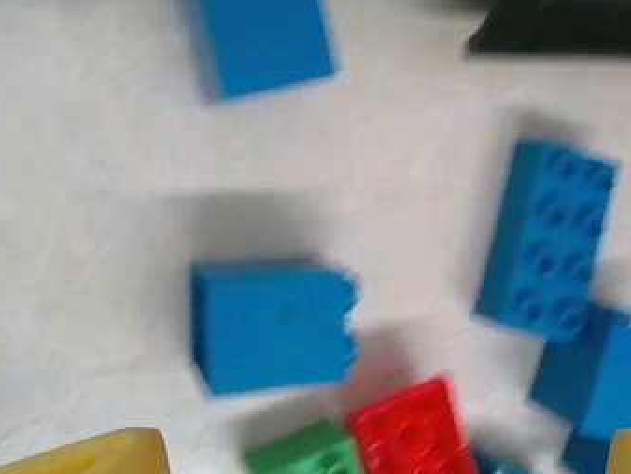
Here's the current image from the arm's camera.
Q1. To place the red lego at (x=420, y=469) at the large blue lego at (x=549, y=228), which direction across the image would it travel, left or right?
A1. Right

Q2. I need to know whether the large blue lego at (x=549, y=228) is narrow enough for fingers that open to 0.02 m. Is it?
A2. No

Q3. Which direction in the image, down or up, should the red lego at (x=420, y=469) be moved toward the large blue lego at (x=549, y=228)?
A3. Up

